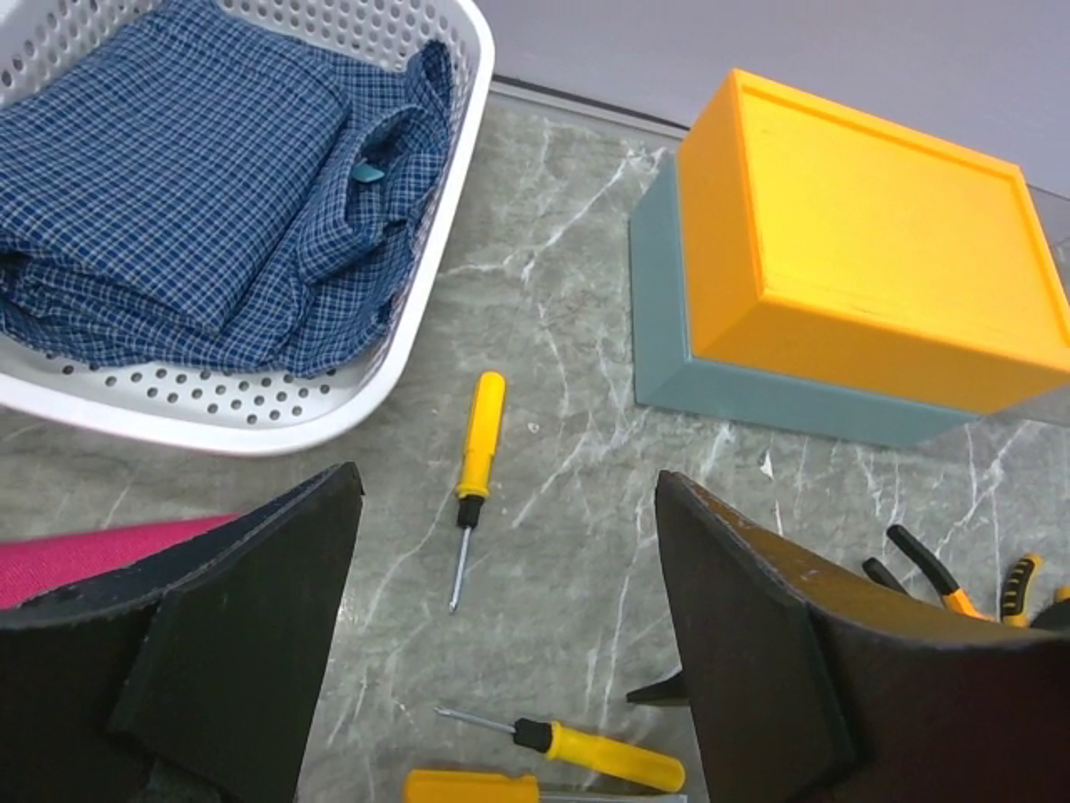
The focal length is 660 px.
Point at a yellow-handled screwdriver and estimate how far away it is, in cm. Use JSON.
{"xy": [489, 402], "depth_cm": 40.2}
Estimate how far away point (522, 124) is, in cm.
52.1
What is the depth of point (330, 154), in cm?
41.2
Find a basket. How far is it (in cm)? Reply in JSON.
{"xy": [209, 410], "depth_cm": 36.0}
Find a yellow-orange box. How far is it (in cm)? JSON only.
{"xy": [866, 255], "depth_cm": 36.4}
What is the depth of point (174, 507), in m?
0.34
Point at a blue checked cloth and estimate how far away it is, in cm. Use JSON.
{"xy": [188, 225], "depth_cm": 33.8}
